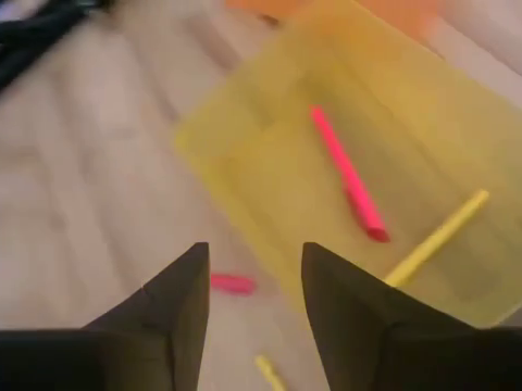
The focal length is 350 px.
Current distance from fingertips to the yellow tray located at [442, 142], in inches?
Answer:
9.8 in
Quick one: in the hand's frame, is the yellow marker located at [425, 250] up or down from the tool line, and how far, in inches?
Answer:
down 2.9 in
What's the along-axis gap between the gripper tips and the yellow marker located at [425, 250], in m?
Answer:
0.138 m
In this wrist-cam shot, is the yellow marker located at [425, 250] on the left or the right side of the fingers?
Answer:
right
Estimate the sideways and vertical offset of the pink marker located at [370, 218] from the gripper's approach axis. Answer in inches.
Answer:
right 4.1 in / down 2.3 in
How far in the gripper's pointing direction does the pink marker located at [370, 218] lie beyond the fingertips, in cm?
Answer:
15.8 cm
